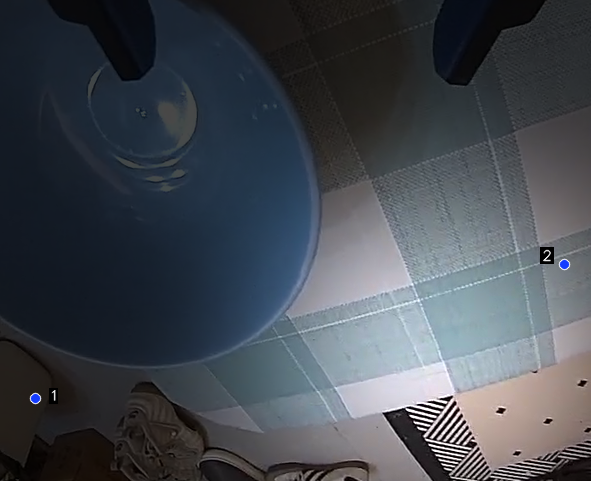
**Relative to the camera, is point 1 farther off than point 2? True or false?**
true

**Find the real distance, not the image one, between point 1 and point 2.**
149.3 centimeters

